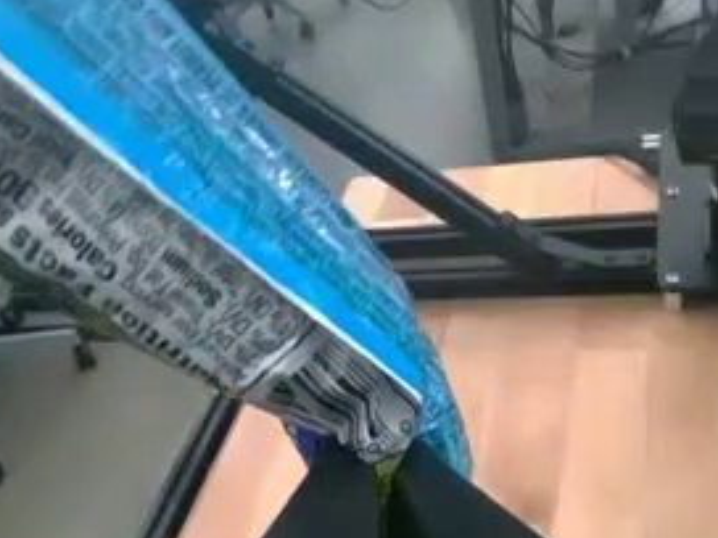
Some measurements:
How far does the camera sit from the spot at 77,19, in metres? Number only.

0.087

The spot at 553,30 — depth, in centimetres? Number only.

264.9

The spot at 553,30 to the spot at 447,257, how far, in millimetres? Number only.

2134

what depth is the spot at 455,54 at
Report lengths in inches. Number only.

107.9

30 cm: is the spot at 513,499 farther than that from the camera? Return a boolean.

True

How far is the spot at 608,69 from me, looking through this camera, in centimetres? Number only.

248.6

